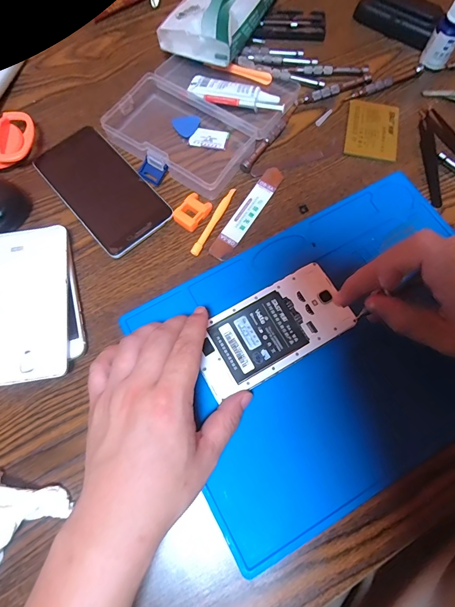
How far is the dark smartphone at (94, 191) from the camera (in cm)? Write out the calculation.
Edges: (61, 140), (146, 238)
True span parallel to the image plane ~ 13.4 cm
Apparent span = sqrt((146 - 61)**2 + (238 - 140)**2) = 130 px
Focal length ~ 340 px
Distance = focal length * true span / apparent span = 340 * 13.4 / 130 = 35.0 cm
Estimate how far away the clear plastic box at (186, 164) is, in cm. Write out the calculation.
Edges: (134, 85), (243, 160)
True span parallel to the image plane ~ 14.5 cm
Apparent span = sqrt((243 - 134)**2 + (160 - 85)**2) = 132 px
Distance = focal length * true span / apparent span = 340 * 14.5 / 132 = 37.3 cm
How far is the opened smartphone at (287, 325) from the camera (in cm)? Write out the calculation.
Edges: (201, 368), (336, 292)
True span parallel to the image plane ~ 13.7 cm
Apparent span = sqrt((336 - 201)**2 + (368 - 292)**2) = 155 px
Distance = focal length * true span / apparent span = 340 * 13.7 / 155 = 30.1 cm
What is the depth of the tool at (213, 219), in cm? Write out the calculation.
Edges: (233, 188), (192, 255)
True span parallel to the image plane ~ 7.8 cm
Apparent span = sqrt((233 - 192)**2 + (255 - 188)**2) = 79 px
Distance = focal length * true span / apparent span = 340 * 7.8 / 79 = 33.6 cm
